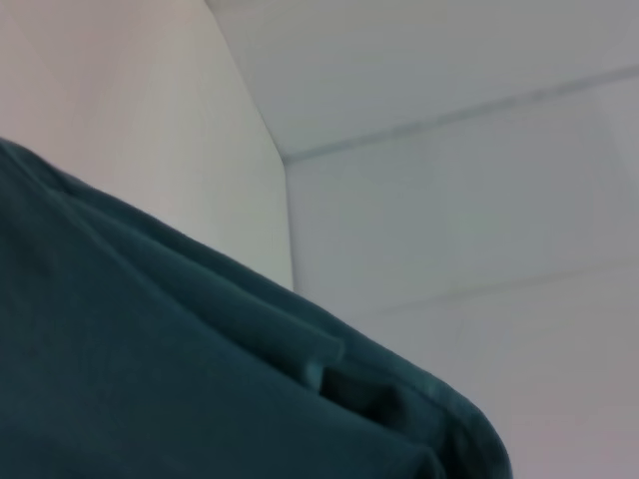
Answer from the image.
Between the point at (428,341) and the point at (40,130), the one that comes first in depth is the point at (40,130).
The point at (511,428) sits 0.837 meters from the camera.
Relative to the point at (18,71), the point at (485,47) is further back by 0.602 meters.
In this image, the depth of the point at (251,187) is roughly 0.959 meters.
In this image, the depth of the point at (588,114) is roughly 1.028 meters.
As the crow flies, the point at (485,47) to the point at (588,114) is 0.205 meters.
